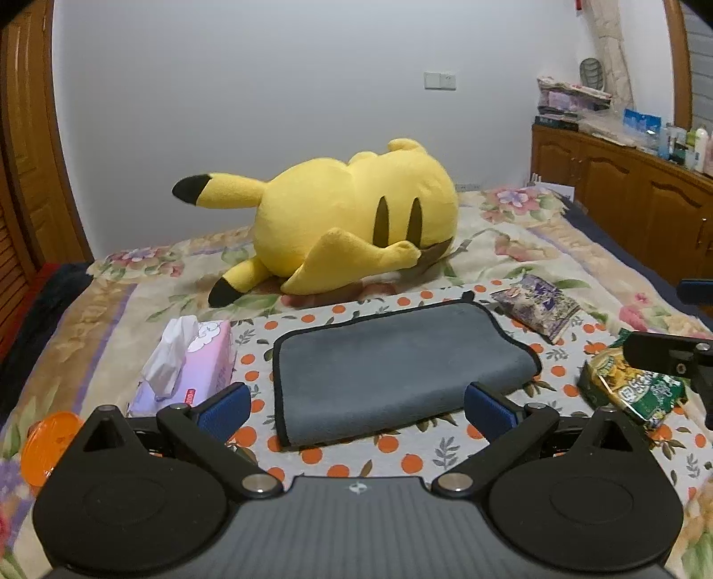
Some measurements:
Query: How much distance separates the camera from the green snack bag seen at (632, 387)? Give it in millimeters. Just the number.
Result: 270
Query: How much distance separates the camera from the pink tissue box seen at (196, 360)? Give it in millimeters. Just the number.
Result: 335
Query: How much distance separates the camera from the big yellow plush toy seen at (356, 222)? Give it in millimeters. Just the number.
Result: 541
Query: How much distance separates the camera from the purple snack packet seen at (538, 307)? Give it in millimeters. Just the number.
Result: 427
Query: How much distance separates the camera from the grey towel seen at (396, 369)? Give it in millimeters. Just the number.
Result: 370
